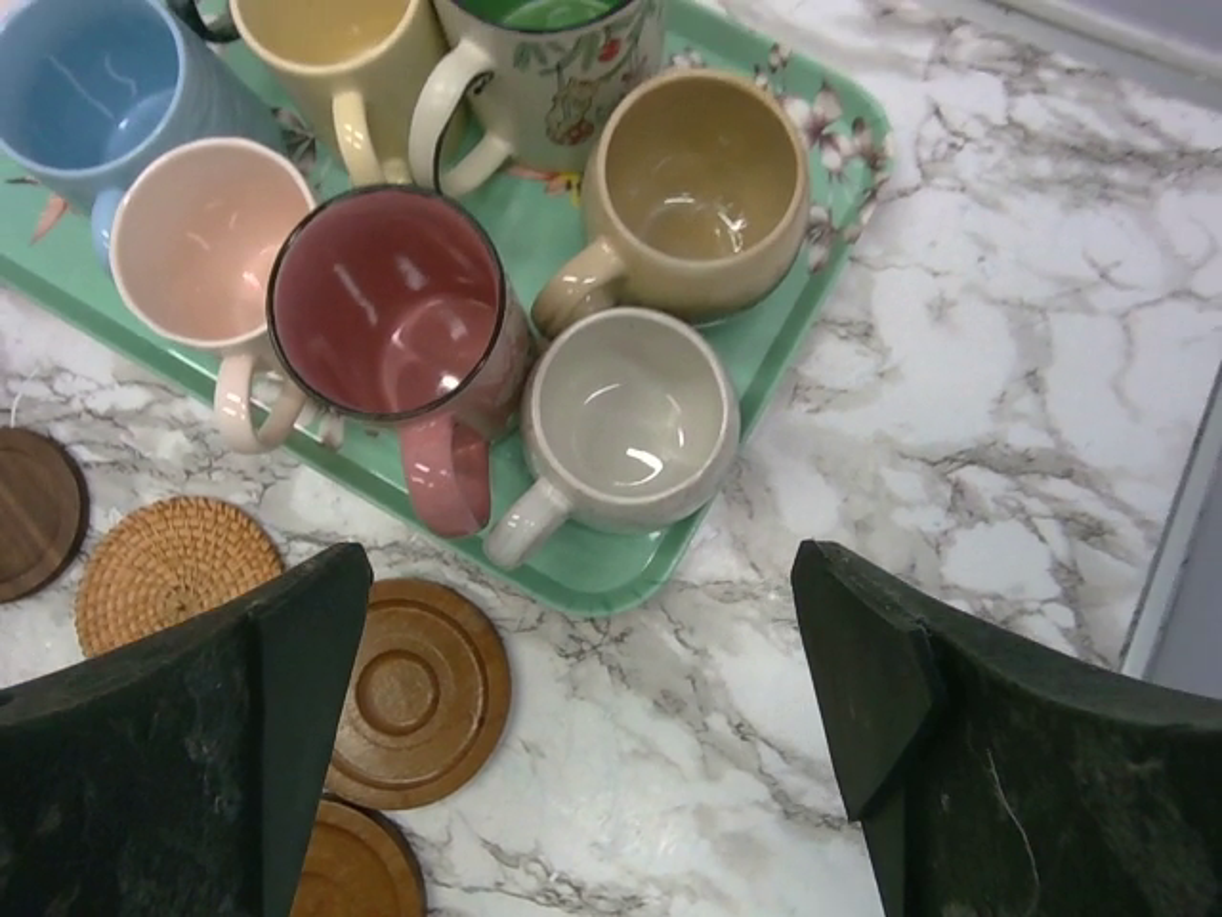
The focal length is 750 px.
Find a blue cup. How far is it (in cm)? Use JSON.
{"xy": [107, 81], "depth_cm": 35.5}
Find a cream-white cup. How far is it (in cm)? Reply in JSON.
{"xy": [631, 405], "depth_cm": 37.2}
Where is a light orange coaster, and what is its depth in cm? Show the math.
Location: (184, 554)
Edge pixels: (76, 600), (258, 525)
Size in the image = √((258 - 76)² + (600 - 525)²) = 197 px
True size ≈ 9.9 cm
Depth = focal length · true size / size in the image = 750 · 9.9 / 197 = 37.7 cm
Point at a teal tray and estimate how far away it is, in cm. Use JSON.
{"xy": [592, 574], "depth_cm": 37.2}
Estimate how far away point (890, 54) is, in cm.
40.7
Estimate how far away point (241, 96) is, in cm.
35.1
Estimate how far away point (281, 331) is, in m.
0.269
